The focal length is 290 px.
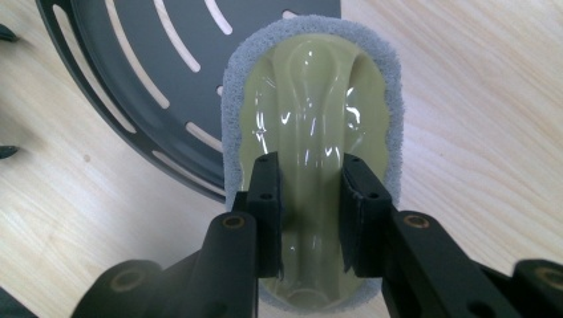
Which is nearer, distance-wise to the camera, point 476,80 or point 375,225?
point 375,225

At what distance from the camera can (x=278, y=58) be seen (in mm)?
98

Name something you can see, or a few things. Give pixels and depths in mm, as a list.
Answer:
- tray [126, 60]: 242 mm

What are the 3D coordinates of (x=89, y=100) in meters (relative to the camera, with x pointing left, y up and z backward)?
(0.138, 0.042, -0.207)

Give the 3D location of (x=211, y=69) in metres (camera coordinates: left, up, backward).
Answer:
(0.057, 0.074, -0.239)

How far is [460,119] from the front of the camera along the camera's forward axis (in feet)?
0.768

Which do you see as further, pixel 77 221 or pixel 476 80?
pixel 77 221

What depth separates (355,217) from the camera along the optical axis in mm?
80

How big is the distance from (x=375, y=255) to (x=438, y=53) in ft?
0.692

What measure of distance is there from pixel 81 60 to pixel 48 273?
19.9 centimetres

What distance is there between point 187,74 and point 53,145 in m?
0.138

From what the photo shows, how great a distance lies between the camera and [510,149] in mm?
234

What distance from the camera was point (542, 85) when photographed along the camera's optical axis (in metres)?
0.227

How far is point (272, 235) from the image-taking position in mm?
78

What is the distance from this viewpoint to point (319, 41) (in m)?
0.098

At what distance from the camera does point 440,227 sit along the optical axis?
0.227ft

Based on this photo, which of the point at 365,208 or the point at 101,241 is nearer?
the point at 365,208

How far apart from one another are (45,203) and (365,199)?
30.1 cm
